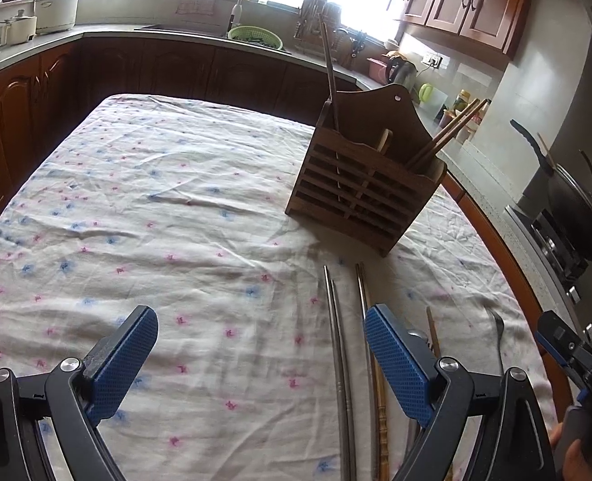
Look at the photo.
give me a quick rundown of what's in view A slatted wooden holder with some chopsticks in it stands on a cloth-covered table, and more chopsticks and a spoon lie in front of it. Two gripper fingers with blue inner pads reach in from the bottom. Behind are counters, dark wooden cabinets and a black pan on the right.
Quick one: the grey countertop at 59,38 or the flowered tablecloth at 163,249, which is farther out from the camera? grey countertop
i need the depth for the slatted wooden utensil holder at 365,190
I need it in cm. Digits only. 29.4
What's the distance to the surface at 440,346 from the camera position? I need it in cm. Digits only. 26.9
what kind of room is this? It's a kitchen.
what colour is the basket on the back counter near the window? Green
